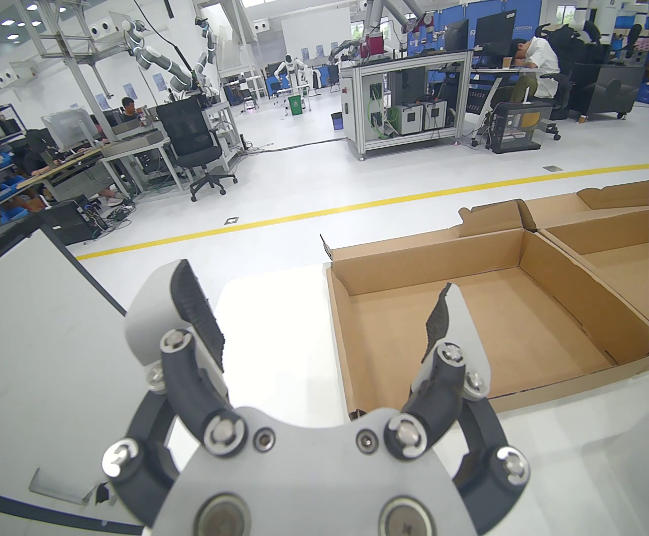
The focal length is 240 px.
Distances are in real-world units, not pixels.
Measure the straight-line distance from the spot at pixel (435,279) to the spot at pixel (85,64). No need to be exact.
About 4.8 metres.
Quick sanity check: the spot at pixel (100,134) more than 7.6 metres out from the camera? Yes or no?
No.
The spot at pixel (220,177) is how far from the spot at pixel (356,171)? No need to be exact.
About 1.7 metres.
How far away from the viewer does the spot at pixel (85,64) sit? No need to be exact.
About 2.8 metres.
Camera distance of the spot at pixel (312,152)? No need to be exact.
About 3.4 metres.
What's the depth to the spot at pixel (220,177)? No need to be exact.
About 3.0 metres.
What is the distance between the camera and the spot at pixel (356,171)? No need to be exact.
About 2.6 metres.
